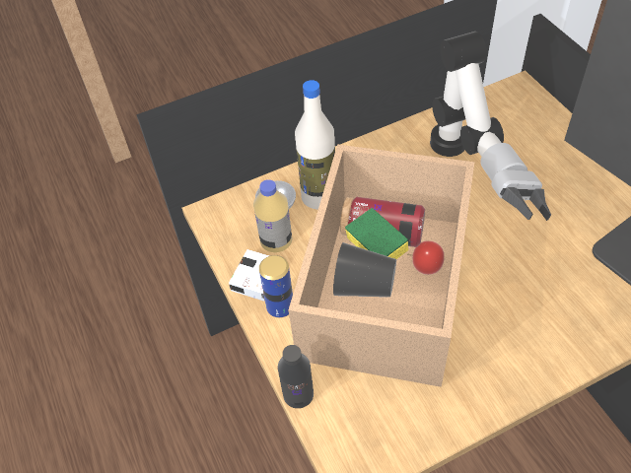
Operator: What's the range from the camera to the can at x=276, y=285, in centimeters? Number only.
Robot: 126
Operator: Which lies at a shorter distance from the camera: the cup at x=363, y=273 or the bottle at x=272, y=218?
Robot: cup
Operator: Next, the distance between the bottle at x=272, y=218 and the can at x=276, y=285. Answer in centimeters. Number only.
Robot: 16
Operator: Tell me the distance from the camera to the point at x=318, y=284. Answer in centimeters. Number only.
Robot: 133
